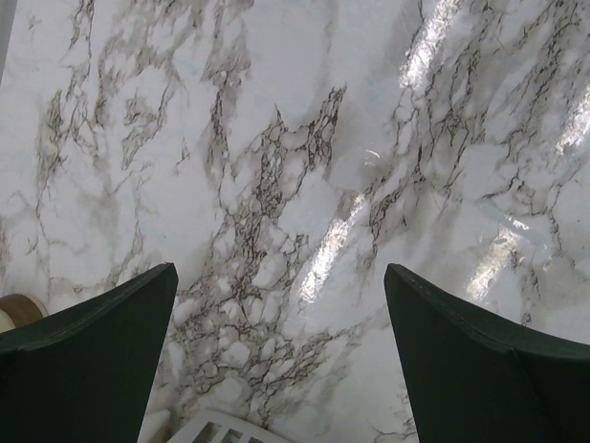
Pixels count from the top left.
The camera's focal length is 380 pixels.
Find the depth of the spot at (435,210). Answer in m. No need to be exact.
About 0.29 m
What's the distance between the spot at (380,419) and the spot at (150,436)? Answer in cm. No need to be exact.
About 21 cm
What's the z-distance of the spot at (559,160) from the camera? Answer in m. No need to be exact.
About 0.26 m
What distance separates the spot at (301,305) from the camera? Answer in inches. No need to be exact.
About 13 in
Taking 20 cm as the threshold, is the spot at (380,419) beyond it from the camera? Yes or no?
Yes
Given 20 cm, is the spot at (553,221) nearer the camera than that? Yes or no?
No
